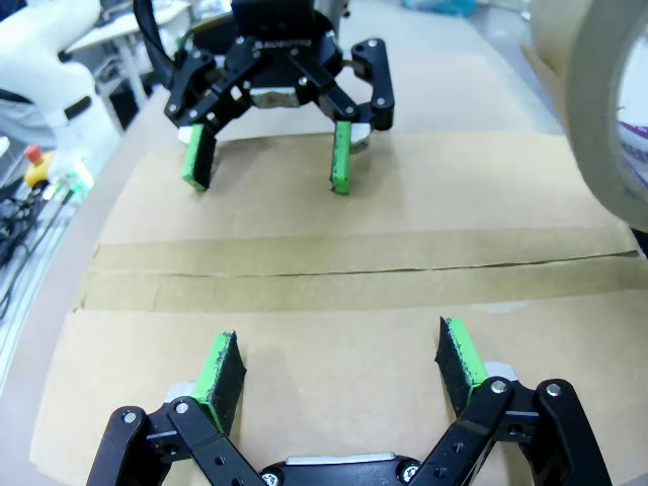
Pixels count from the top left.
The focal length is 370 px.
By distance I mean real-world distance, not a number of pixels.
Q1. Please compute the straight-line distance between pixel x=167, y=294 and pixel x=462, y=207.
A1. 17.0 cm

Q2. Depth estimate for pixel x=271, y=289, please.
A2. 17.9 cm

Q3. If you measured straight from pixel x=286, y=360 to pixel x=231, y=418 with a ruler, what would you get?
A3. 3.7 cm

Q4. How far into the scene is pixel x=462, y=207, counting from the camera?
A4. 20.3 cm

Q5. In this picture, how far from the camera is pixel x=359, y=414?
A5. 13.4 cm

Q6. Tell me which of pixel x=31, y=222 and pixel x=286, y=360 is more distant from the lens.
A6. pixel x=31, y=222

Q7. Along the viewing direction, how far away is pixel x=167, y=294?
A7. 18.0 cm

Q8. I want to know how far pixel x=231, y=418 is from the camera.
A8. 12.5 cm

